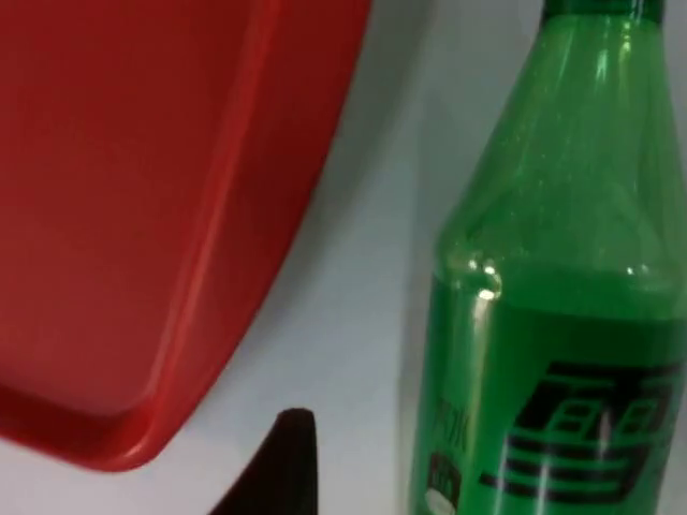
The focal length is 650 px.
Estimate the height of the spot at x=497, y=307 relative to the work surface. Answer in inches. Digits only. 2.2
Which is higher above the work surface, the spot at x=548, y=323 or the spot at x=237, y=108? spot at x=548, y=323
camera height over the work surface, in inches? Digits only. 7.4
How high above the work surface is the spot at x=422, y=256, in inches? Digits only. 0.0
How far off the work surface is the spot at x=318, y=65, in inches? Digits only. 0.9
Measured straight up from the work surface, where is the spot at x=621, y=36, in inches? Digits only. 1.5
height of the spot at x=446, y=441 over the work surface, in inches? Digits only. 2.1
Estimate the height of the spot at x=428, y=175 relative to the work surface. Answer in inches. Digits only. 0.0
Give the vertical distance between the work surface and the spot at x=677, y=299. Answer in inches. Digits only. 2.0
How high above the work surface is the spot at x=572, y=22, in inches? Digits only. 1.5
